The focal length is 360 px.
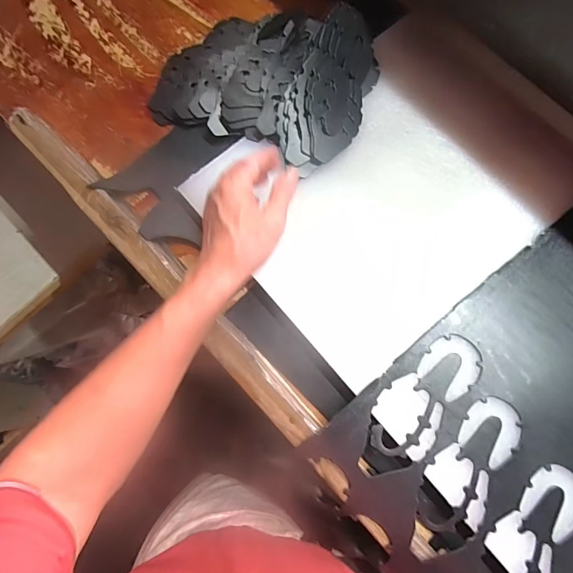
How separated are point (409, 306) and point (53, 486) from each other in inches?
14.62

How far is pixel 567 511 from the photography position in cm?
36.4

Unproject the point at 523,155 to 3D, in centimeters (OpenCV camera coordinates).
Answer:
(28.9, -15.9, 44.0)

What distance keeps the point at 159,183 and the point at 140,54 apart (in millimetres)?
195

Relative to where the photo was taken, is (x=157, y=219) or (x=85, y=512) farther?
(x=157, y=219)

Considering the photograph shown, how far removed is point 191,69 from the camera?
0.462 metres

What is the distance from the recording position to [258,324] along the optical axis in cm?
42.0

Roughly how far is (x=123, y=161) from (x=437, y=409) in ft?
1.559

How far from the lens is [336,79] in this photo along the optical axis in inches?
16.61

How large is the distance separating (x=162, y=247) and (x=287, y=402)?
232 mm

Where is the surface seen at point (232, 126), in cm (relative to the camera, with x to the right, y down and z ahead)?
(-6.6, -19.4, 43.6)

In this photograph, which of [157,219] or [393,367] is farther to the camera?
[157,219]

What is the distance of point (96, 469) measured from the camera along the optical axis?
27.3 centimetres

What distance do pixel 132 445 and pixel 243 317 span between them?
175 millimetres

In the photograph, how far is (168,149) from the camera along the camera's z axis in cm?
45.5

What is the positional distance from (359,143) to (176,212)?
23.7 cm

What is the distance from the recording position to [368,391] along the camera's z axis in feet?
1.265

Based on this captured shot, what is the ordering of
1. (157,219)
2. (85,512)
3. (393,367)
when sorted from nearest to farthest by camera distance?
(85,512), (393,367), (157,219)

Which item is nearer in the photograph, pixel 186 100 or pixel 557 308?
pixel 557 308

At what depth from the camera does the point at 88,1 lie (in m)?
0.495

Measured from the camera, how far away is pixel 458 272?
41.8 centimetres

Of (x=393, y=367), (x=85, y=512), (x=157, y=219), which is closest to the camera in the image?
(x=85, y=512)

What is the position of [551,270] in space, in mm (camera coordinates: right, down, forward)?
(302, -18, 411)
